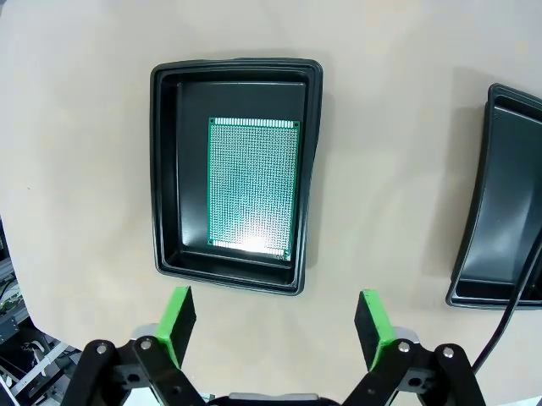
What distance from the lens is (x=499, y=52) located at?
0.19 meters

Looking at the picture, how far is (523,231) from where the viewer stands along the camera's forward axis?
8.77 inches

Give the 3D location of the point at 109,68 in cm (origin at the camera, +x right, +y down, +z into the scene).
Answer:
(-16.9, -14.9, 25.9)

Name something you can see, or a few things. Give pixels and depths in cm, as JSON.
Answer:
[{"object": "green board", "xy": [255, 187], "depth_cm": 26.3}]

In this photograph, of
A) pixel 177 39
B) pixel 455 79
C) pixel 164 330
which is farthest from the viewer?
pixel 177 39

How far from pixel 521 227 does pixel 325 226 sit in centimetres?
20.0

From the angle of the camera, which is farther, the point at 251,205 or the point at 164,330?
the point at 251,205

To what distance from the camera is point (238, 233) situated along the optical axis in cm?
27.9

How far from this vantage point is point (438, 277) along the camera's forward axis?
0.25 m

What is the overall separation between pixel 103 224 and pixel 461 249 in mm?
370

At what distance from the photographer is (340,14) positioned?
211 mm

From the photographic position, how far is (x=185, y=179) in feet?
0.90

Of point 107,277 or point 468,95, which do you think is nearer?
point 468,95

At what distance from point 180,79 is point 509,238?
342 mm

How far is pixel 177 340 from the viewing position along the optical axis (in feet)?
0.35

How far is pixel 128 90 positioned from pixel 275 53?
5.92 inches

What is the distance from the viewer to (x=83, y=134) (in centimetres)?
28.6

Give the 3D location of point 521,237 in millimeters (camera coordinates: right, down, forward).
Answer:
(246, 26, 225)
